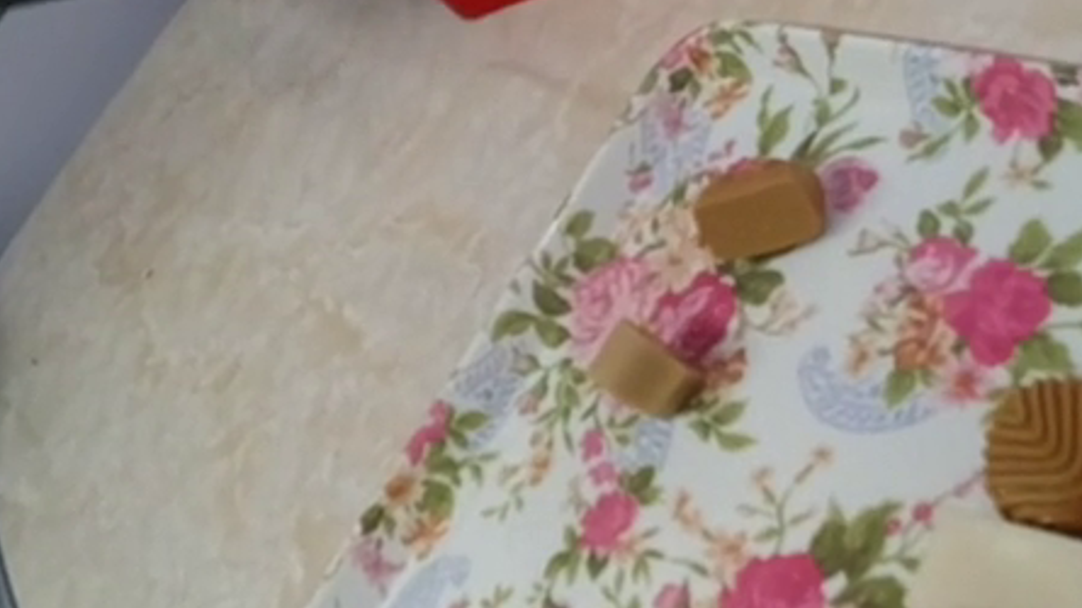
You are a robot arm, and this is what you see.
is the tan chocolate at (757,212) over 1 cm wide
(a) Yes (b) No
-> a
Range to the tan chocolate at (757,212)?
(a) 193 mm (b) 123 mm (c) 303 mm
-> c
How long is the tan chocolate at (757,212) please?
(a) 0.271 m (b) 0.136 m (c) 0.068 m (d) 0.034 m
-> d
